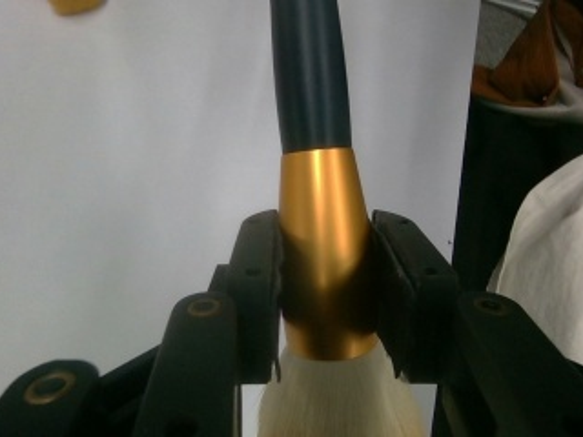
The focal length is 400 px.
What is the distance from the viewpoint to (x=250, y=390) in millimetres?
182

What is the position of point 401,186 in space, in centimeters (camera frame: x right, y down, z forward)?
(6.2, -1.8, 22.2)

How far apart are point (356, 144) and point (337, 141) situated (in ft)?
0.51

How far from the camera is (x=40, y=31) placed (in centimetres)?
21.8

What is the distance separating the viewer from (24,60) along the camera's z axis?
212 mm

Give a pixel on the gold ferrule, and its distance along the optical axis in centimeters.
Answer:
(325,264), 7.6 centimeters

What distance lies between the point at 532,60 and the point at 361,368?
1.253 feet

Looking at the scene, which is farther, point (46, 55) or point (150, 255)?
point (46, 55)

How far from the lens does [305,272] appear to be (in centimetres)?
7.7

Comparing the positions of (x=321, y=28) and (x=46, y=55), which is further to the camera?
(x=46, y=55)

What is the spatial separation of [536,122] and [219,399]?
387 millimetres

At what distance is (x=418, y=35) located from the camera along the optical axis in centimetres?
25.3

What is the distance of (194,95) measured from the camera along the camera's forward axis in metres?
0.22

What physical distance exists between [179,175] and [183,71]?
6.3cm

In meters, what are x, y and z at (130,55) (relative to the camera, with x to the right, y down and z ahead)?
(-0.091, -0.092, 0.222)

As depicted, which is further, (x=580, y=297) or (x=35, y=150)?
(x=580, y=297)

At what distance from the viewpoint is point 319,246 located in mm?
76

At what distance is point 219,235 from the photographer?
201 mm
